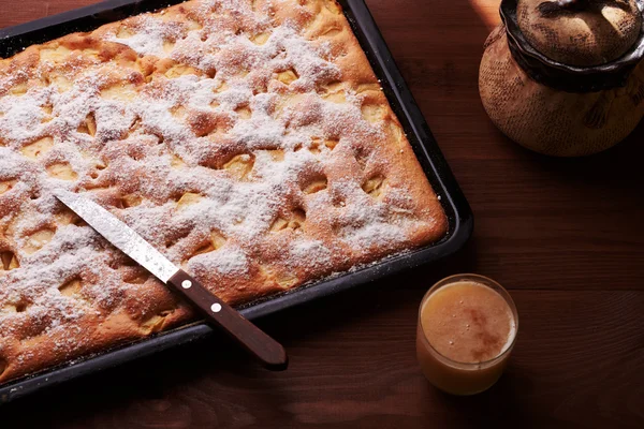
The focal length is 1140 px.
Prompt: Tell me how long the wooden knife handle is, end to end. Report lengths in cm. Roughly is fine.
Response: approx. 10cm

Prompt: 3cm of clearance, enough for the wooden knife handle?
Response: yes

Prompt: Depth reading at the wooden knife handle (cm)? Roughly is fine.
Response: approx. 81cm

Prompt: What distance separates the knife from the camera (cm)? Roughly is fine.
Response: approx. 83cm

